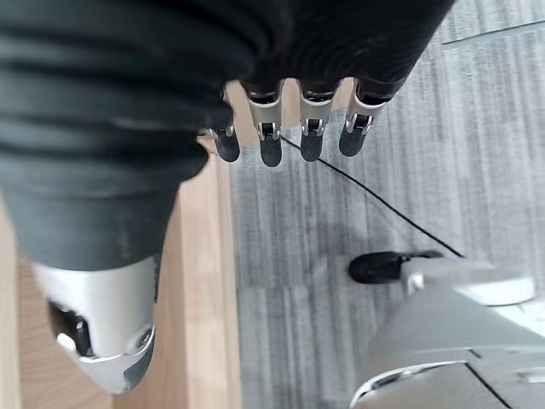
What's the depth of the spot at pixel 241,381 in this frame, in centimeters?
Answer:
67.5 cm
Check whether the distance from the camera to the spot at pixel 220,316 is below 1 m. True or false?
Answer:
true
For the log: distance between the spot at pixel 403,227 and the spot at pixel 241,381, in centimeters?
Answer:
53.5 cm
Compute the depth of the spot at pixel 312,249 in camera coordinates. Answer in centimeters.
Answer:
63.0 cm
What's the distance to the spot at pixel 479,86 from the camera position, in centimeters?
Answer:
53.2 cm
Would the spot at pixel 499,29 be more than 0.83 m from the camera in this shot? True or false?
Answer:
false
